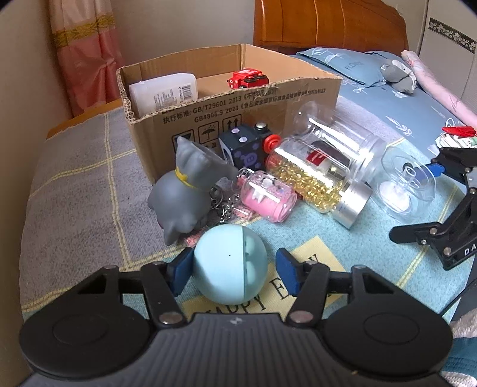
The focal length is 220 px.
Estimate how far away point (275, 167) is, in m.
0.201
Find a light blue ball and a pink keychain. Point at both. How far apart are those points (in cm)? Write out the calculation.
Light blue ball: pixel (230, 264), depth: about 12.4 cm
Pink keychain: pixel (265, 197), depth: about 17.1 cm
Offset across the image: about 4.7 cm
Depth offset = 17.1 - 12.4 = 4.7 cm
Straight-line distance = sqrt(offset across the image^2 + depth offset^2) = sqrt(4.7^2 + 4.7^2) = 6.6 cm
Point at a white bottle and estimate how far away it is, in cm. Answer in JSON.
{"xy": [164, 91], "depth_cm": 24.4}
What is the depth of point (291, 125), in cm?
24.4
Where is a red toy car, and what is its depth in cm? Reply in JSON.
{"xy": [248, 77], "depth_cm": 27.8}
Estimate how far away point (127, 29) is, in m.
0.699
